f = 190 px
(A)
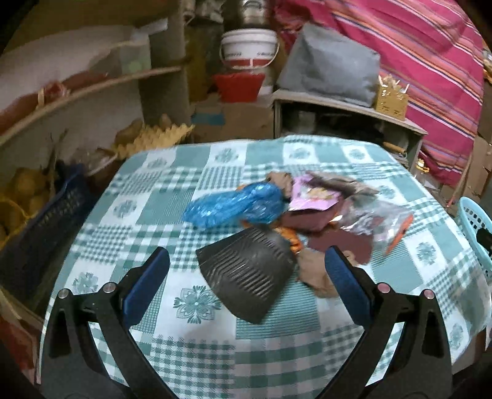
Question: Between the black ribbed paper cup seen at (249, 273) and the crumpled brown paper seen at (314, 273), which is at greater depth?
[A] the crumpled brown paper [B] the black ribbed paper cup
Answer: [A]

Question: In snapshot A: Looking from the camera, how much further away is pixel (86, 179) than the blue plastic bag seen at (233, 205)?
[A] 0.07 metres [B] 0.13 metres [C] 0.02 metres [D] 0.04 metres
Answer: [B]

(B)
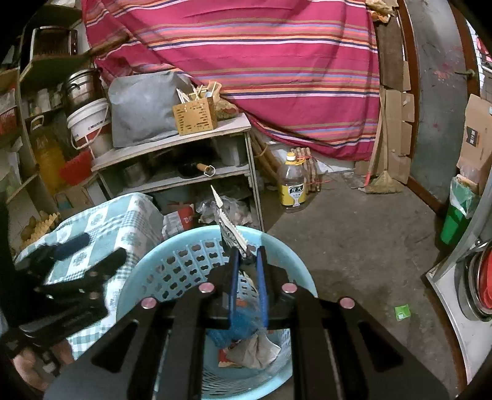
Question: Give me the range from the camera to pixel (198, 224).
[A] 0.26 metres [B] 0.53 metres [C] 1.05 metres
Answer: [C]

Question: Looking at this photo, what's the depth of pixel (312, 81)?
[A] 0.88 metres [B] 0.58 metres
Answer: [A]

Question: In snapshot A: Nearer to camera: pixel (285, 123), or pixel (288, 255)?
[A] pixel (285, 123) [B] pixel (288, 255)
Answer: [B]

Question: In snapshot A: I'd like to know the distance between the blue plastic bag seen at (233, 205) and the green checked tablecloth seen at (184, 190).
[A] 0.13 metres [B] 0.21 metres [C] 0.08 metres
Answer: [A]

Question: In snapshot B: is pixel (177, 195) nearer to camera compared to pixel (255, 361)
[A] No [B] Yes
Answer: [A]

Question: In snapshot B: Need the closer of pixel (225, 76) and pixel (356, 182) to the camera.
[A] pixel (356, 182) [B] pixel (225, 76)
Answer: [B]

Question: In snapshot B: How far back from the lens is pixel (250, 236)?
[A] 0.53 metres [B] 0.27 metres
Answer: [B]

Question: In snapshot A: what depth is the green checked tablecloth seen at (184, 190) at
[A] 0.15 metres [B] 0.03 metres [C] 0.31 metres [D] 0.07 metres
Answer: [C]

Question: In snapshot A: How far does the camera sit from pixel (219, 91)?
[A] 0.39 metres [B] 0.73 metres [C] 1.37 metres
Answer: [B]

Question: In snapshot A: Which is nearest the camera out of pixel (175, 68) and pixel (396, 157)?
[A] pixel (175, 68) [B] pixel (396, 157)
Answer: [A]

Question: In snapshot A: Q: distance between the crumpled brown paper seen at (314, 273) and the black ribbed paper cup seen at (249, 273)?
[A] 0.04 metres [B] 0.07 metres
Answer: [B]

